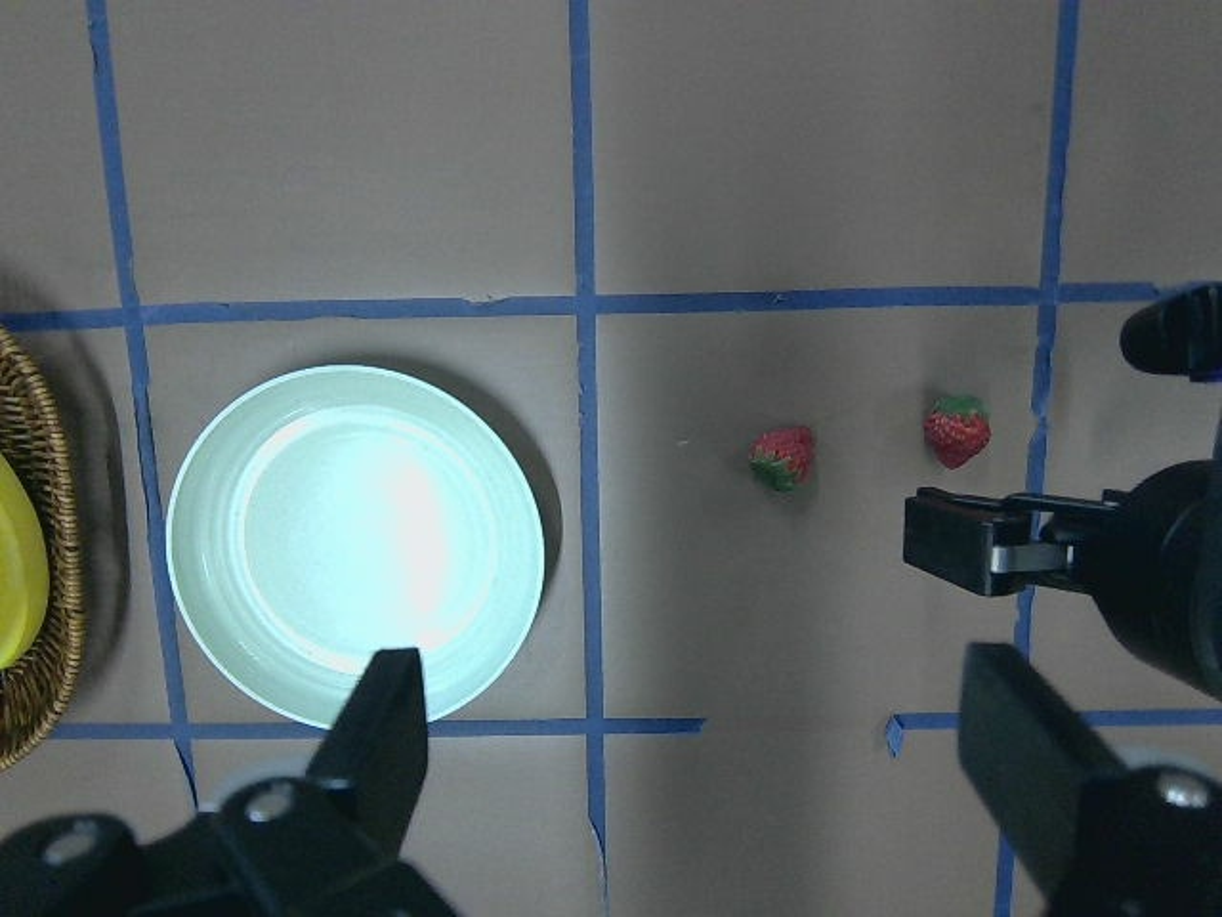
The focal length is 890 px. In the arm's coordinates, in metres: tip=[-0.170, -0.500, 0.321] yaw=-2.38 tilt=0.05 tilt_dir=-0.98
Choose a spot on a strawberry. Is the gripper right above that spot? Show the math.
Strawberry: pixel (957, 430)
Going straight down, the gripper lands at: (657, 432)
Error right in the image ≈ 0.148 m
Error up in the image ≈ 0.002 m
Image right, in the arm's axes = (cos(yaw), sin(yaw)) = (cos(-2.38), sin(-2.38)) = (-0.724, -0.690)
Image up, in the arm's axes = (-sin(yaw), cos(yaw)) = (0.690, -0.724)
Move = error right × image right + error up × image up = 0.148 × (-0.724, -0.690) + 0.002 × (0.690, -0.724) = (-0.106, -0.104) m
Goal = tip + move = (-0.170, -0.500) + (-0.106, -0.104) = (-0.276, -0.604) m
Distance to move = √((-0.106)² + (-0.104)²) = 0.148 m
Lined up (within 0.02 m)? 0.148 ≥ 0.02, so no
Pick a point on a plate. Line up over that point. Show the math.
Plate: pixel (354, 516)
Going straight down, the gripper lands at: (657, 432)
Error right in the image ≈ -0.162 m
Error up in the image ≈ -0.043 m
Image right, in the arm's axes = (cos(yaw), sin(yaw)) = (cos(-2.38), sin(-2.38)) = (-0.724, -0.690)
Image up, in the arm's axes = (-sin(yaw), cos(yaw)) = (0.690, -0.724)
Move = error right × image right + error up × image up = -0.162 × (-0.724, -0.690) + (-0.043) × (0.690, -0.724) = (0.088, 0.143) m
Goal = tip + move = (-0.170, -0.500) + (0.088, 0.143) = (-0.082, -0.357) m
Distance to move = √(0.088² + 0.143²) = 0.168 m
Lined up already (within 0.02 m)? 0.168 ≥ 0.02, so no
